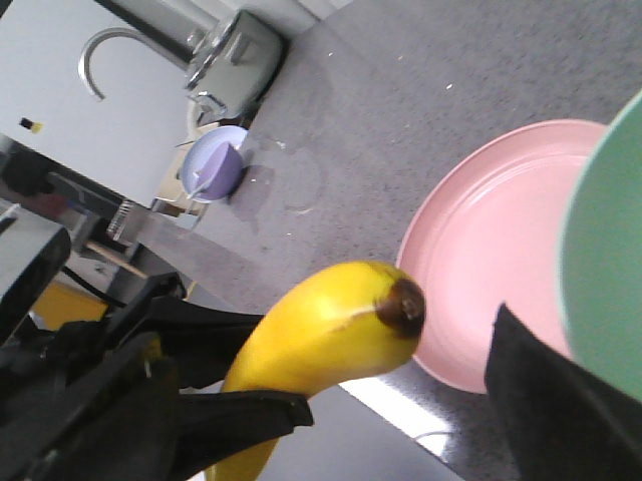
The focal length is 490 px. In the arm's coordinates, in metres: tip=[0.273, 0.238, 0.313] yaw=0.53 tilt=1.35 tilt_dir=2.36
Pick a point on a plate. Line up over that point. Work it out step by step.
Plate: at (479, 239)
Where the gripper would land: below the image
Gap right in the image ≈ -0.038 m
Gap up in the image ≈ 0.217 m
Image right, in the arm's axes = (cos(yaw), sin(yaw)) = (cos(0.53), sin(0.53)) = (0.863, 0.506)
Image up, in the arm's axes = (-sin(yaw), cos(yaw)) = (-0.506, 0.863)
Move = gap right * image right + gap up * image up = -0.038 * (0.863, 0.506) + 0.217 * (-0.506, 0.863) = (-0.143, 0.168) m
Goal = tip + move = (0.273, 0.238) + (-0.143, 0.168) = (0.130, 0.406) m
Distance to move = sqrt((-0.143)^2 + 0.168^2) = 0.221 m
Already lined up (within 0.02 m)? 0.221 >= 0.02, so no
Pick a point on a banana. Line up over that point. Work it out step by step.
Banana: at (346, 325)
Where the gripper would land: below the image
Gap right in the image ≈ -0.014 m
Gap up in the image ≈ 0.030 m
Image right, in the arm's axes = (cos(yaw), sin(yaw)) = (cos(0.53), sin(0.53)) = (0.863, 0.506)
Image up, in the arm's axes = (-sin(yaw), cos(yaw)) = (-0.506, 0.863)
Move = gap right * image right + gap up * image up = -0.014 * (0.863, 0.506) + 0.030 * (-0.506, 0.863) = (-0.027, 0.019) m
Goal = tip + move = (0.273, 0.238) + (-0.027, 0.019) = (0.246, 0.257) m
Distance to move = sqrt((-0.027)^2 + 0.019^2) = 0.033 m
Already lined up (within 0.02 m)? 0.033 >= 0.02, so no
